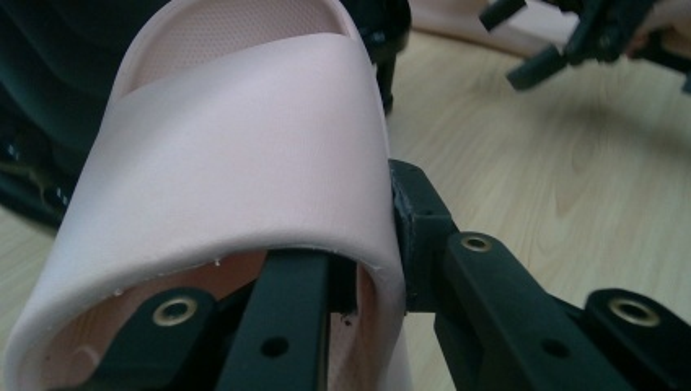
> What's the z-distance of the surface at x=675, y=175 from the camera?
Roughly 31.9 cm.
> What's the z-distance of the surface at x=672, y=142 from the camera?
Roughly 34.5 cm.
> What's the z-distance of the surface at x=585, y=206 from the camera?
Roughly 29.4 cm.
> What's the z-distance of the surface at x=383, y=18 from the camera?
Roughly 23.9 cm.
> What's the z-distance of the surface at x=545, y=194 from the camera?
Roughly 29.9 cm.
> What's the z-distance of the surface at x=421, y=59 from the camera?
Roughly 40.3 cm.
